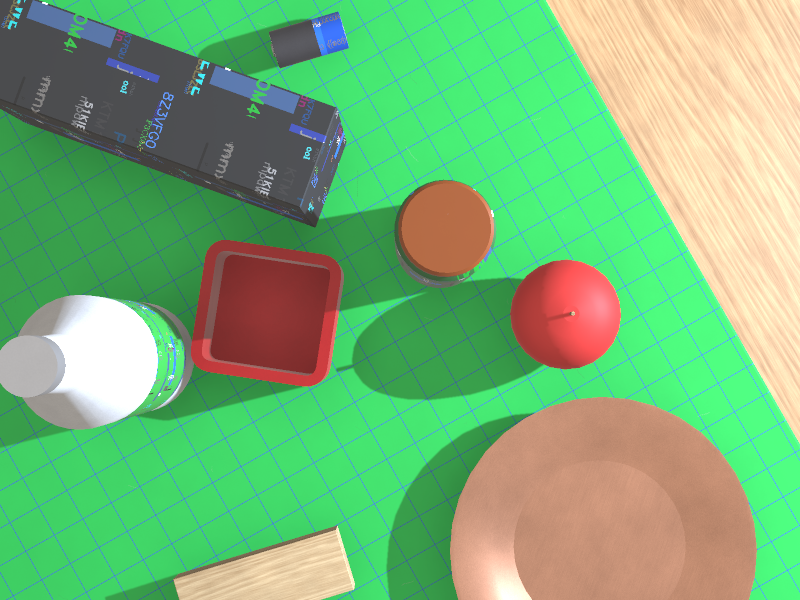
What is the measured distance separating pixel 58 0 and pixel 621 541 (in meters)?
0.54

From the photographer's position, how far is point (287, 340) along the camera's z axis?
992 mm

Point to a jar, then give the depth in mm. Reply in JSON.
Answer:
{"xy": [444, 233], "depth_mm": 855}

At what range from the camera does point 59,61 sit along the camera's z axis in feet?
2.78

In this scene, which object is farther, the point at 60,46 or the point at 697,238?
the point at 697,238

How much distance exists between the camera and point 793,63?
1.86 m

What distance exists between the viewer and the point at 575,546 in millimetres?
988

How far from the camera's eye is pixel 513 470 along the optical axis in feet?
3.22

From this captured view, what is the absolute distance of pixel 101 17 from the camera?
39.41 inches

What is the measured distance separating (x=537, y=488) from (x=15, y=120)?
0.44 metres

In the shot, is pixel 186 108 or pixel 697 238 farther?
pixel 697 238

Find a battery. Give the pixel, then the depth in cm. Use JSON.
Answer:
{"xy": [308, 40], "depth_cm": 97.5}

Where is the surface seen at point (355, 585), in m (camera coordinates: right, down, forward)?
(-0.031, 0.197, 0.991)

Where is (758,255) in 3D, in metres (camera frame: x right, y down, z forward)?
(0.462, -0.057, 1.850)

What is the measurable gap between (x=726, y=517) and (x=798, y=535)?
0.06 meters

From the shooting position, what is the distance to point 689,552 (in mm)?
987

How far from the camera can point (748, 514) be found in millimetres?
970

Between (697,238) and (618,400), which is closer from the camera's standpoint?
(618,400)

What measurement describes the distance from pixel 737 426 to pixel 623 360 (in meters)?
0.09
